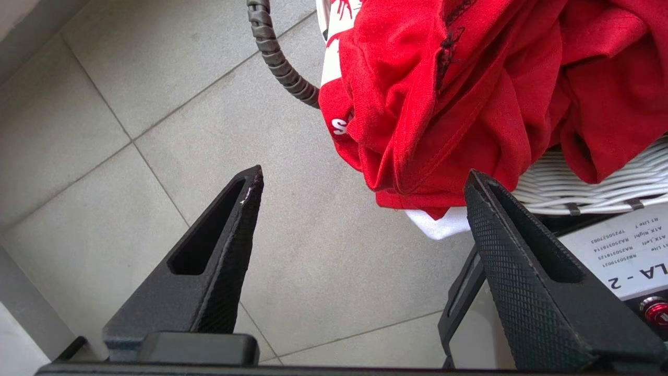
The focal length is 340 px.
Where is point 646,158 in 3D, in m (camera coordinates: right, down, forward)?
(0.228, -0.022, 0.250)

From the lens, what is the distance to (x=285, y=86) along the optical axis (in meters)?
0.21

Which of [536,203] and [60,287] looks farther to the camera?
[60,287]

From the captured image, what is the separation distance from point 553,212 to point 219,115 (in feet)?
1.89

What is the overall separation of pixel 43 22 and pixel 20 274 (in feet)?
2.24

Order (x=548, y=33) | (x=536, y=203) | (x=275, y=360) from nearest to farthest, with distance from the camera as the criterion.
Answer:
1. (x=548, y=33)
2. (x=536, y=203)
3. (x=275, y=360)

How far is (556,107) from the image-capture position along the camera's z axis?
0.19 meters

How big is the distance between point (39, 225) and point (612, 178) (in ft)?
3.63

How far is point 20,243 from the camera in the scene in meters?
0.88

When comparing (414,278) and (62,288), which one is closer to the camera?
(414,278)

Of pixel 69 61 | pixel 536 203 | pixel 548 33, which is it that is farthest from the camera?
pixel 69 61

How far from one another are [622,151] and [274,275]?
2.142 feet

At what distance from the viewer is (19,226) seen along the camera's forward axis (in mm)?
856

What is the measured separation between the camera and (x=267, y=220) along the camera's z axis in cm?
70.3

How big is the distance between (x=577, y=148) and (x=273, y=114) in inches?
19.63

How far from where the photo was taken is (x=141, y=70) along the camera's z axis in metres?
0.65

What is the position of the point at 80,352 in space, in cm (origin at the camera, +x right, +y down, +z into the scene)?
(-71.5, 46.0, 96.5)

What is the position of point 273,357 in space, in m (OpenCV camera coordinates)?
(-0.146, 0.407, 0.826)

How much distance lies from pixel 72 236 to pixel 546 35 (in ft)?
3.34

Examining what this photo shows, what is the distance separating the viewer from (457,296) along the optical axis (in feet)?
1.41

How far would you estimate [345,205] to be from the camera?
65.5 centimetres

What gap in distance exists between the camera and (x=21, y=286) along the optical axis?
916 mm

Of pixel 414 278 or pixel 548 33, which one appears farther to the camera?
pixel 414 278
